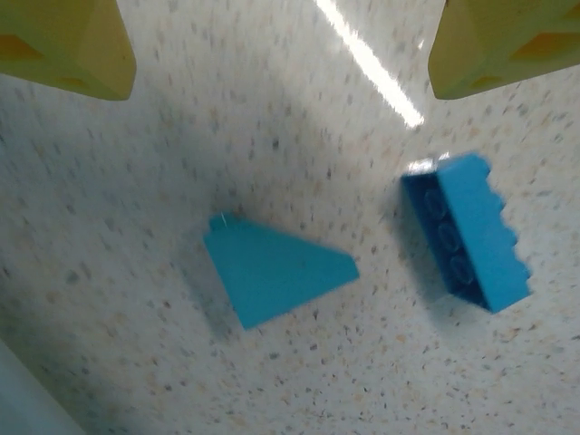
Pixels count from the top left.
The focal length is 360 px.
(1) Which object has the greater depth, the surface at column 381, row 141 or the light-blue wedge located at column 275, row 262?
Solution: The surface at column 381, row 141
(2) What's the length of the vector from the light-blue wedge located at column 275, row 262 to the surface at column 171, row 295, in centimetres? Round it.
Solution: ~6 cm
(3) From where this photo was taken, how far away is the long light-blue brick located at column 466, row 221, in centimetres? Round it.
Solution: ~14 cm
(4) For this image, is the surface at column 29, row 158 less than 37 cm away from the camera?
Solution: Yes
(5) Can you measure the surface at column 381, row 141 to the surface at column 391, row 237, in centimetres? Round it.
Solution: ~5 cm
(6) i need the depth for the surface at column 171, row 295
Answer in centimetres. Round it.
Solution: ~16 cm
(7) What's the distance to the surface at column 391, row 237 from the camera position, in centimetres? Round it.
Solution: ~17 cm
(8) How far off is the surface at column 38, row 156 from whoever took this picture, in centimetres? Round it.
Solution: ~15 cm
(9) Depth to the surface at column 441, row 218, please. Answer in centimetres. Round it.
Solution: ~15 cm
